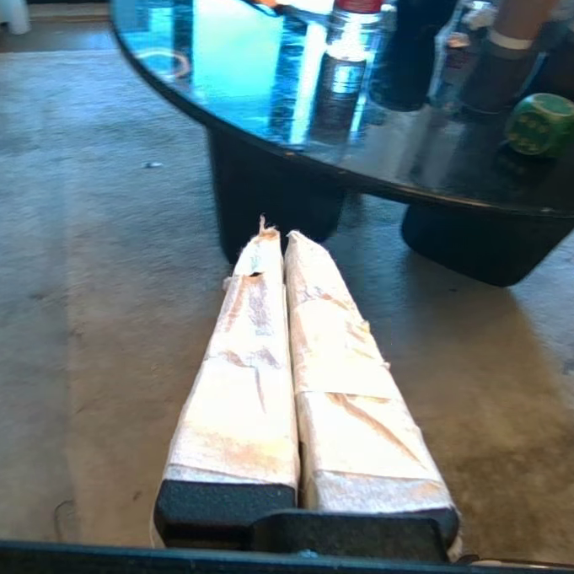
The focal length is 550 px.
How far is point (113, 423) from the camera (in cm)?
81.9
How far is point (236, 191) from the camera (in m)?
0.897
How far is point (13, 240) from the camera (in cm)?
106.5
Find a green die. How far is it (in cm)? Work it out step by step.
Pixel: (541, 125)
Opposite edges: (526, 156), (556, 95)
Size in pixels = sqrt((556 - 526)**2 + (156 - 95)**2) = 68 px
True size ~ 7.0 cm
Depth = focal length * true size / size in pixels = 550 * 7.0 / 68 = 56.6 cm
